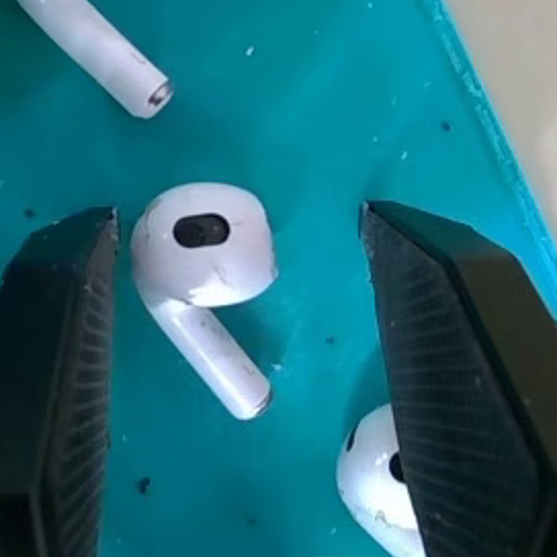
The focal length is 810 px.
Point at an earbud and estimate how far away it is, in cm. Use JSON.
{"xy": [199, 259], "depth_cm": 10.0}
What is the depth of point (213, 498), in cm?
12.0
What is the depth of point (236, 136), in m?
0.113
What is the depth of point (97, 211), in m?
0.100
